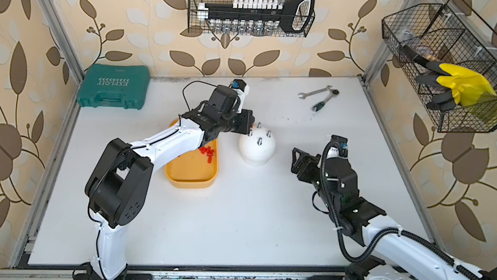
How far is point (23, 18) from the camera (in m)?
0.909
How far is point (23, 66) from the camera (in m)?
0.917
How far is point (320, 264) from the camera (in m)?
0.793
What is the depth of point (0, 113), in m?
0.803
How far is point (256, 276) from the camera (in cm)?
78.0
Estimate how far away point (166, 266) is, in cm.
80.2
